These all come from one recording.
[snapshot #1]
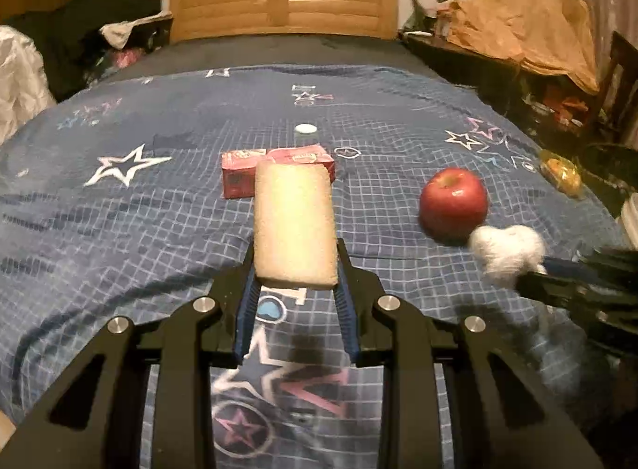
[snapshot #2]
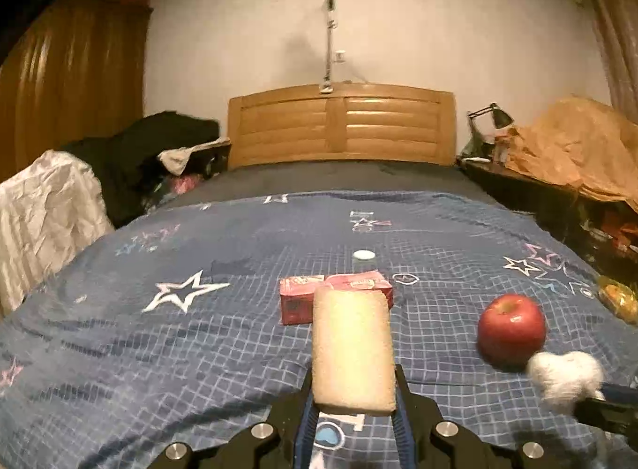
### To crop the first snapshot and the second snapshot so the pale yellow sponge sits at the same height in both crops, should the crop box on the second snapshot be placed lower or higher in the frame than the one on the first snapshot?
lower

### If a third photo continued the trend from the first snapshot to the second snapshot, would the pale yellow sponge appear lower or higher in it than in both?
lower

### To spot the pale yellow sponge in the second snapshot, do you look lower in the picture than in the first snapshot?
yes

